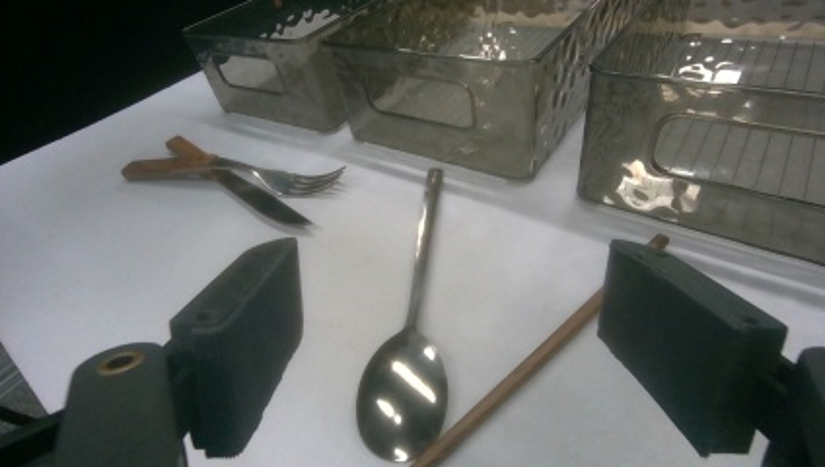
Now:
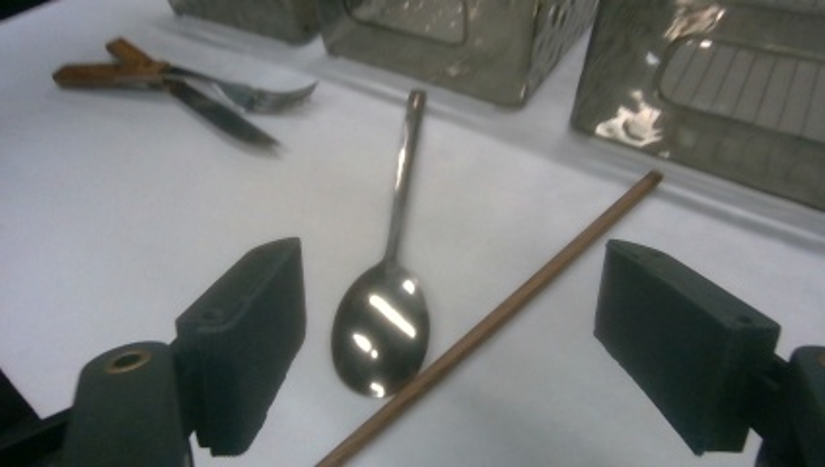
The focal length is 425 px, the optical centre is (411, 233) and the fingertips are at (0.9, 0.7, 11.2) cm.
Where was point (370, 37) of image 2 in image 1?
[391, 124]
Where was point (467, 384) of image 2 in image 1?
[486, 448]
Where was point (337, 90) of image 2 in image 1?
[363, 172]
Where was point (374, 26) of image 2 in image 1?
[393, 115]
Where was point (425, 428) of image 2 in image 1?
out of view
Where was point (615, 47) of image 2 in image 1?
[611, 124]
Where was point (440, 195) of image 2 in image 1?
[457, 265]
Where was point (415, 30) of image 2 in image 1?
[430, 117]
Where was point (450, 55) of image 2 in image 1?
[462, 137]
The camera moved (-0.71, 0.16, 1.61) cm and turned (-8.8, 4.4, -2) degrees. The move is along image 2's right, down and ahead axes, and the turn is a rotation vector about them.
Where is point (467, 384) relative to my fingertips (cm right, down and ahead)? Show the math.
Same point in image 1: (486, 448)
Lens distortion: small
Corrected for the turn = (486, 448) rotated by (8.8, -4.4, 2) degrees = (443, 371)
Parallax in x = 443 − 467 = -24 px
Pixels from centre = 443 − 411 = 32 px
Depth = (focal length × move right − pixels from centre × move ahead) / parallax = (425 × (-0.71) − 32 × 1.61) / (-24) = (-301.75 − 51.52) / (-24) = -353.27 / (-24) = 14.7 cm
Right of the camera = (x − centre x) × depth / focal length = (467 − 411) × 14.7 / 425 = 1.9 cm
Down from the camera = (y − centre y) × depth / focal length = (384 − 233) × 14.7 / 425 = 5.2 cm
Offset = (right, down, depth) − fingertips = (1.9, 5.2, 14.7) − (0.9, 0.7, 11.2) = (1.0, 4.5, 3.5) cm
Between the fingers? no
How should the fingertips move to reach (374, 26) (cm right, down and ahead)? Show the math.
Same point in image 1: (393, 115)
Lens distortion: small, but the parallax is too slight for a reliable depth
Depth by eye ≈ 25.3 cm
Right of the camera ≈ -2.2 cm
Down from the camera ≈ -12.5 cm
Offset = (right, down, depth) − fingertips = (-2.2, -12.5, 25.3) − (0.9, 0.7, 11.2) = (-3.1, -13.2, 14.1) cm
Between the fingers? no
